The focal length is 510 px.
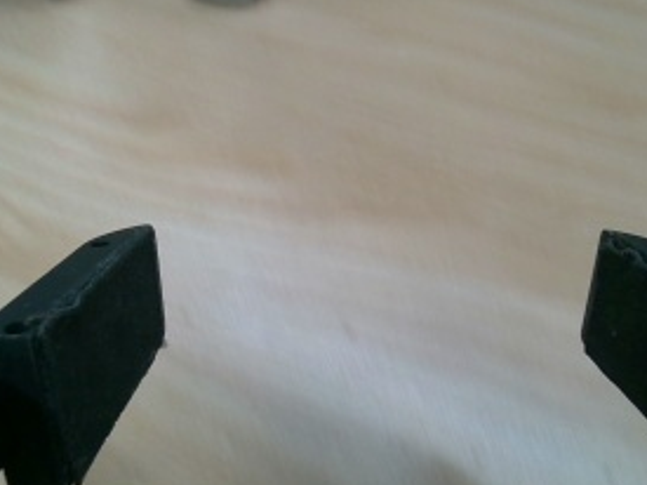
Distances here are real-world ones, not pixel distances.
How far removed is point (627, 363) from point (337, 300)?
3.38 inches

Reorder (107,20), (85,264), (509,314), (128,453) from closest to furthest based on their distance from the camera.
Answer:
(85,264), (128,453), (509,314), (107,20)

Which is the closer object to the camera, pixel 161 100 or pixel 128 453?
pixel 128 453

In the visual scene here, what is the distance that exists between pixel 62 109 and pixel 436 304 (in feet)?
0.54

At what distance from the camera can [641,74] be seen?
0.773 feet

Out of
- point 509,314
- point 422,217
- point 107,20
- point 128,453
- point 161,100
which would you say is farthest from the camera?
point 107,20

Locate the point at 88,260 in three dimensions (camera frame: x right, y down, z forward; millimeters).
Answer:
(-38, 3, 82)

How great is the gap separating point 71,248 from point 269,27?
143 millimetres

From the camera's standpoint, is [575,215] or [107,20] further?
[107,20]

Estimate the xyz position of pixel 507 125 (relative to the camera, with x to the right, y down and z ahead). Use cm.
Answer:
(7.6, -4.8, 20.8)

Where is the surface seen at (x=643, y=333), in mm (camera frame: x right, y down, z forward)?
(51, 14, 80)

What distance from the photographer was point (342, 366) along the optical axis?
0.472 ft

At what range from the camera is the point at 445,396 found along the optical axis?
140 millimetres

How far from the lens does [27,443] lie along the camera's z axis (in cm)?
6.6

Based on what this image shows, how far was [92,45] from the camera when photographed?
22.9 centimetres

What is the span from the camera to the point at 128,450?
12.8 centimetres

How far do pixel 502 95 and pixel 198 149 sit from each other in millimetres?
131

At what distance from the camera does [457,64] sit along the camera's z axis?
0.23 m

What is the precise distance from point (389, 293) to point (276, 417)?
0.05 m

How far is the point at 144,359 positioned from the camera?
0.09 metres

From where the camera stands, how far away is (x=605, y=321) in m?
0.09

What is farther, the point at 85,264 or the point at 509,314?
the point at 509,314

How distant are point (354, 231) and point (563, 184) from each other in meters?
0.08
